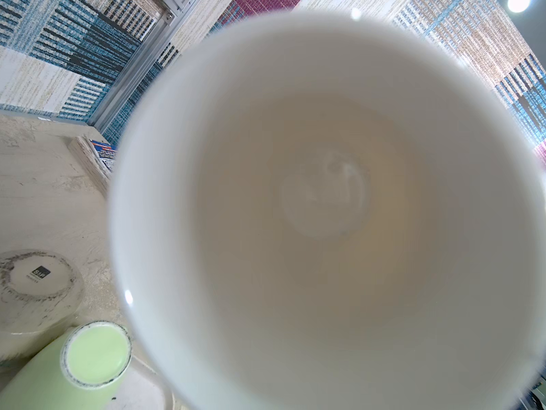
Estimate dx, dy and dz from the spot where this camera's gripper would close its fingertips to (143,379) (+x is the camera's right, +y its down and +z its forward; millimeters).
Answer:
(-180, 176, 233)

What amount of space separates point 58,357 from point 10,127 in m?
0.47

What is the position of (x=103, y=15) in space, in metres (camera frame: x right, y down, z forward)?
(-0.365, -0.382, 0.494)

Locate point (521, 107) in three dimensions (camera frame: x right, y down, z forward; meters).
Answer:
(0.644, -0.235, 0.561)

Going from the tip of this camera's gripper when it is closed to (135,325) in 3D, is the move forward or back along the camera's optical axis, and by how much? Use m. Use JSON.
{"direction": "back", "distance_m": 0.039}

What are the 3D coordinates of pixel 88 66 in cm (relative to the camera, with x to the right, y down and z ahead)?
(-43.9, -30.9, 55.3)

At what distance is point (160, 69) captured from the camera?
2.130 ft

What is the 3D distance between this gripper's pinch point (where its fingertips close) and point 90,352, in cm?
21.9

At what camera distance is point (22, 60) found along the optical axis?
17.66 inches

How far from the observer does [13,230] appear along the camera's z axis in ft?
1.10

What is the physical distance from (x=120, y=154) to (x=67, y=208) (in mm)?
493

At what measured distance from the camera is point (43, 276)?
0.24 metres

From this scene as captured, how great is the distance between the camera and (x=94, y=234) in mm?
425

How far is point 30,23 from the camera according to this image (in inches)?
16.41

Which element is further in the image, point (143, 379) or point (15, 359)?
point (143, 379)

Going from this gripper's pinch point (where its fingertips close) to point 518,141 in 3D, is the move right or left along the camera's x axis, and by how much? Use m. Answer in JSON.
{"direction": "right", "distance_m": 0.056}

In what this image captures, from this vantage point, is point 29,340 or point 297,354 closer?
point 297,354

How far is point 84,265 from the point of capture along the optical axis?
0.38 meters

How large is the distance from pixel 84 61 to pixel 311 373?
0.74 m

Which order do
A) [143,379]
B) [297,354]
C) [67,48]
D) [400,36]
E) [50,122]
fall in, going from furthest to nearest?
1. [50,122]
2. [67,48]
3. [143,379]
4. [297,354]
5. [400,36]

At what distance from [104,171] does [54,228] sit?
16.4 centimetres

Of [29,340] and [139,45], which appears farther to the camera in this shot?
[139,45]

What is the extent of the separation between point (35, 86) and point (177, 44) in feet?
1.07

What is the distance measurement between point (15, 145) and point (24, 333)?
1.248ft

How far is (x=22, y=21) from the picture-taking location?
405 mm

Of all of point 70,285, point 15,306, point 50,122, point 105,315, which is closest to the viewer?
point 15,306

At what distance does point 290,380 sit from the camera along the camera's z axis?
0.224ft
